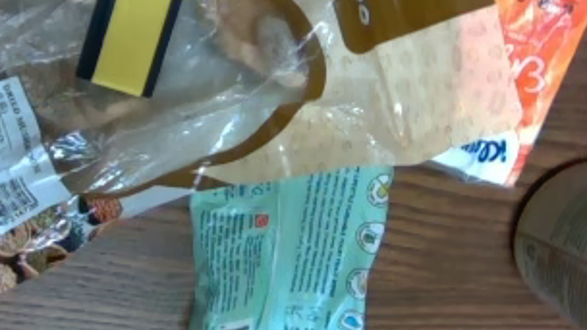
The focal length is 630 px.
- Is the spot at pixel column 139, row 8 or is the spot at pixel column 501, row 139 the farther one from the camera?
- The spot at pixel column 501, row 139.
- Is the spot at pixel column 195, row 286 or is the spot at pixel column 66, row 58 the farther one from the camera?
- The spot at pixel column 195, row 286.
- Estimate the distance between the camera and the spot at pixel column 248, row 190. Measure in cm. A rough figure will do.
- That's 23 centimeters.
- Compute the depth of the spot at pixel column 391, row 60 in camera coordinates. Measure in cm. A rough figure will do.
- Close to 21 centimeters.
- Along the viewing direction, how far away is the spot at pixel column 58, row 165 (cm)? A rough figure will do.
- It's roughly 20 centimeters from the lens.
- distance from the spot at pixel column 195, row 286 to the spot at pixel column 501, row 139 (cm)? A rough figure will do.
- roughly 13 centimeters
